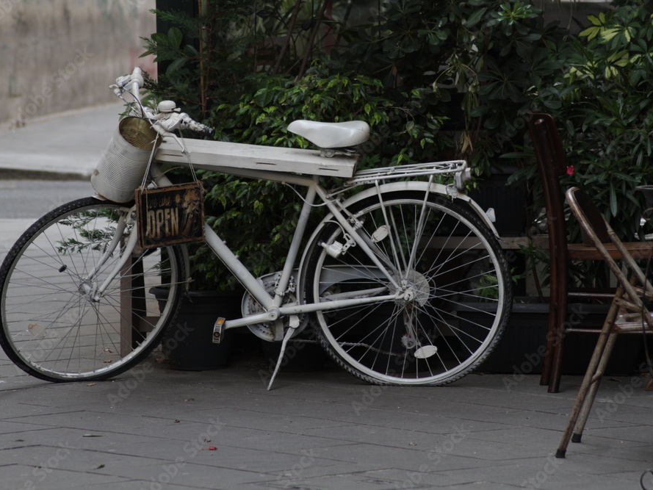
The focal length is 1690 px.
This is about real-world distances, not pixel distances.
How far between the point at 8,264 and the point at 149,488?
81.2 inches

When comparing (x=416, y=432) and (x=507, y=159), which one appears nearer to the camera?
(x=416, y=432)

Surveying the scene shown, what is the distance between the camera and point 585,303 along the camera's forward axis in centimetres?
775

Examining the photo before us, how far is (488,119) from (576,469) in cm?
291

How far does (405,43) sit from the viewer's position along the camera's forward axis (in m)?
7.95

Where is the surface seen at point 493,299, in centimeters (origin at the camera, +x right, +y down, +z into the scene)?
(76, 25, 766)

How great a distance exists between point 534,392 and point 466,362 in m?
0.32

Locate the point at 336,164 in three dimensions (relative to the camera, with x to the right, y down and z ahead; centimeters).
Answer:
(4, -33, 695)

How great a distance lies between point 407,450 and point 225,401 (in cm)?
131

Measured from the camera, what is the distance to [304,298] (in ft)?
23.8

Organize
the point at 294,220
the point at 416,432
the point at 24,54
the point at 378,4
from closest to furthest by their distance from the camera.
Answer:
the point at 416,432, the point at 294,220, the point at 378,4, the point at 24,54

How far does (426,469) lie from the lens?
216 inches

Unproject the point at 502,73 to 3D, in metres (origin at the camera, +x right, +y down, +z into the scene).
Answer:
(0.83, -0.81, 7.96)

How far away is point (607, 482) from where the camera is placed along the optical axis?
5222 mm

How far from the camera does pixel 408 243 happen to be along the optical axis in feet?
24.5

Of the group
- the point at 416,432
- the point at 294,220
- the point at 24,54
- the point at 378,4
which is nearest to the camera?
the point at 416,432

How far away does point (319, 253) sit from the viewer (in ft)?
23.7

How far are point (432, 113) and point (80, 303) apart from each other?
2.10 meters

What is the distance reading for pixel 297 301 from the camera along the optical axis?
24.0 feet

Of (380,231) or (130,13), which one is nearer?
(380,231)

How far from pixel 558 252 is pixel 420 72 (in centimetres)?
165

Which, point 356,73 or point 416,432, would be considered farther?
point 356,73

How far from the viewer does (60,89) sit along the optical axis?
113 ft
